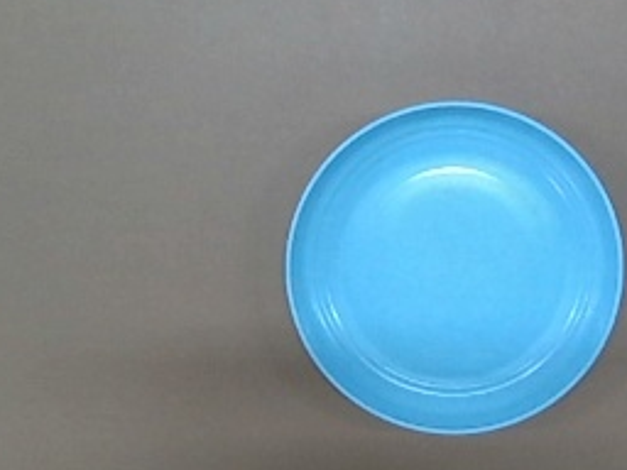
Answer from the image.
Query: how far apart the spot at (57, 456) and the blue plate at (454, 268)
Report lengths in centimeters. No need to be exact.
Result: 28 centimeters
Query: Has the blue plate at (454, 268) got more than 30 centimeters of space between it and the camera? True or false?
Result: true
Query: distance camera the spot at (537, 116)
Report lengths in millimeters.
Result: 560 millimeters
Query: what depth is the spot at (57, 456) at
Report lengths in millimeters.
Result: 616 millimeters
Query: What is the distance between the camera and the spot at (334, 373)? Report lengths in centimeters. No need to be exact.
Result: 56 centimeters
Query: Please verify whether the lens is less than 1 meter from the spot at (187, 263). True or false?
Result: true
